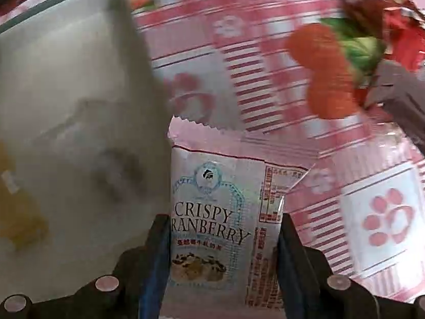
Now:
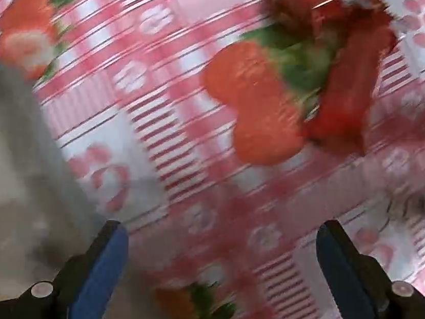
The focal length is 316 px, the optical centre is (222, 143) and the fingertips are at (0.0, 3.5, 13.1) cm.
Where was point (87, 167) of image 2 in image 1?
[174, 91]
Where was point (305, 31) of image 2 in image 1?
[372, 26]
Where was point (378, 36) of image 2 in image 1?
[419, 45]
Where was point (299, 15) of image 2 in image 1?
[369, 14]
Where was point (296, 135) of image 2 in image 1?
[352, 101]
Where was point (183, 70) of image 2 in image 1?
[273, 32]
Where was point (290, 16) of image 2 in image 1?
[361, 14]
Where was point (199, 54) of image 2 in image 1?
[286, 24]
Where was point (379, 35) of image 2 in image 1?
[419, 44]
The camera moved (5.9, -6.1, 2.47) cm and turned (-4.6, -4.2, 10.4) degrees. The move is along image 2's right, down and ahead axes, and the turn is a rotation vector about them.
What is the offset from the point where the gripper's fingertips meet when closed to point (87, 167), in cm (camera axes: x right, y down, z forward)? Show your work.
Match in image 1: (174, 91)
Lens distortion: too large to triangulate
Depth by eye ≈ 18.2 cm
Right of the camera ≈ -8.3 cm
Down from the camera ≈ 1.5 cm
From the fingertips = (right, down, depth) − fingertips = (-8.3, 1.5, 18.2) − (0.0, 3.5, 13.1) = (-8.3, -2.0, 5.1) cm
Is that point where the fingertips would close? no
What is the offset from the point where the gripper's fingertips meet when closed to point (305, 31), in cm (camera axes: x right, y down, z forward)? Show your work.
Match in image 1: (372, 26)
Lens distortion: too large to triangulate
Depth by eye ≈ 16.5 cm
Right of the camera ≈ 4.7 cm
Down from the camera ≈ -6.2 cm
From the fingertips = (right, down, depth) − fingertips = (4.7, -6.2, 16.5) − (0.0, 3.5, 13.1) = (4.7, -9.7, 3.4) cm
Is that point where the fingertips would close? no
